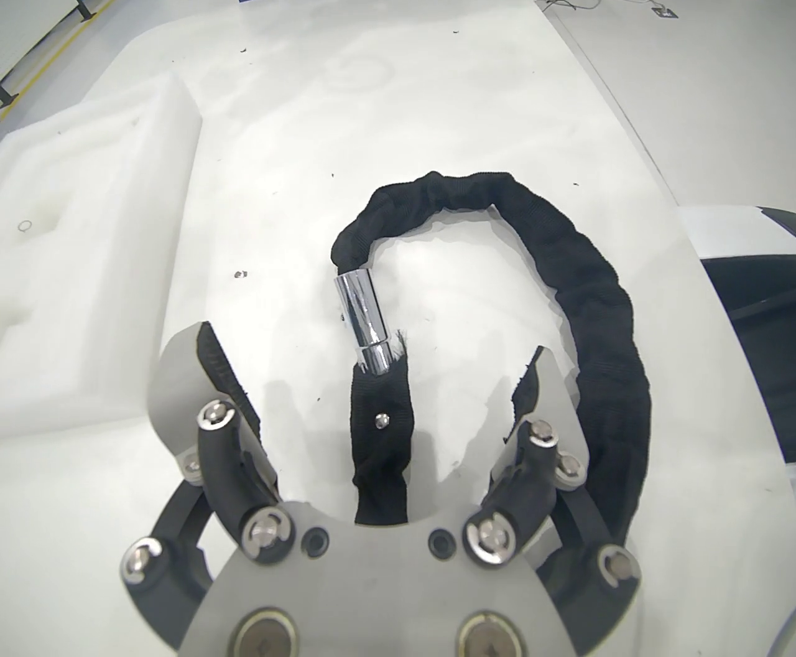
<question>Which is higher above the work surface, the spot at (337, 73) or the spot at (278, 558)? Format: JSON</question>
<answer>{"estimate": "spot at (278, 558)"}</answer>
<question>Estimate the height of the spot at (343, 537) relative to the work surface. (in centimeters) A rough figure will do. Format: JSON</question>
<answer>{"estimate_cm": 8}</answer>
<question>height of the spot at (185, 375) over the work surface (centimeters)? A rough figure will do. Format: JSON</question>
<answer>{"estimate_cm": 7}</answer>
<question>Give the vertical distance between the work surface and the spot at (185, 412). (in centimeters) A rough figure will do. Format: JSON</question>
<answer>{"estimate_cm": 7}</answer>
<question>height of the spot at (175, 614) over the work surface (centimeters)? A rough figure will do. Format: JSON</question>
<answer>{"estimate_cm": 8}</answer>
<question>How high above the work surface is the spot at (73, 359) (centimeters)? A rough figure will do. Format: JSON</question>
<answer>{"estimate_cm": 4}</answer>
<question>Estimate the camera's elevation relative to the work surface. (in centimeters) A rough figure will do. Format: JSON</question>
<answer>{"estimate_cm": 15}</answer>
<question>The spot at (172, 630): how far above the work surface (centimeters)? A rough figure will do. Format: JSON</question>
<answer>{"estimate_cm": 8}</answer>
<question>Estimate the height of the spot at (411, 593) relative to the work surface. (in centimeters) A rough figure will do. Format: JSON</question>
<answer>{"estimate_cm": 9}</answer>
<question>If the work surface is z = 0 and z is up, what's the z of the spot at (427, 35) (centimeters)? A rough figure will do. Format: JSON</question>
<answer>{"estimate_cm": 0}</answer>
